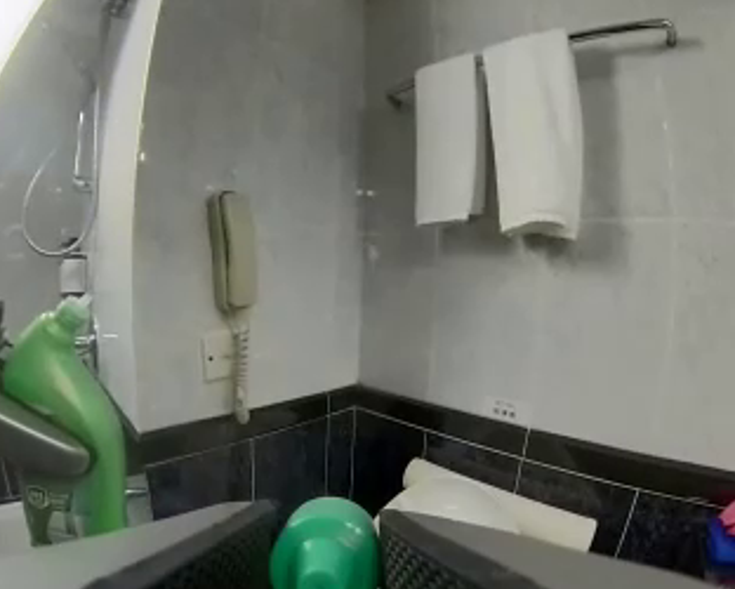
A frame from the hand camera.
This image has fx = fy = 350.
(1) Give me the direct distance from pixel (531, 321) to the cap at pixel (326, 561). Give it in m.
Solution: roughly 0.671m
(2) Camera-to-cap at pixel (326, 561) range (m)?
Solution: Approximately 0.083m.
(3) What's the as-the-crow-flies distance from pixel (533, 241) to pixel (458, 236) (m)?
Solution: That's roughly 0.162m.
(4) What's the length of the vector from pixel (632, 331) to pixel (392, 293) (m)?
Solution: Just about 0.525m.
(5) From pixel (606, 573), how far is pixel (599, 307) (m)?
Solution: I get 0.648m.
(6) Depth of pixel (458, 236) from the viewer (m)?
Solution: It's roughly 0.769m from the lens.
